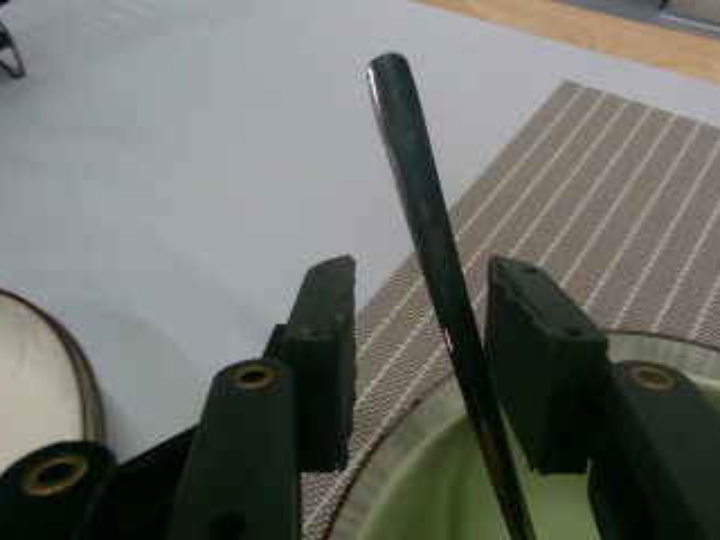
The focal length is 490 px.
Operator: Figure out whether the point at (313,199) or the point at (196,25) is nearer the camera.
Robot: point at (313,199)
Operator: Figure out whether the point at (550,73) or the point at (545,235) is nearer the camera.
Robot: point at (545,235)
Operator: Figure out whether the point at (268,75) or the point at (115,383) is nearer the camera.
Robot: point at (115,383)
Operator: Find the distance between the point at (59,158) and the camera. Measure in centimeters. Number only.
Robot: 30.1
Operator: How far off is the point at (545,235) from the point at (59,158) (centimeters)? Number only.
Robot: 28.4
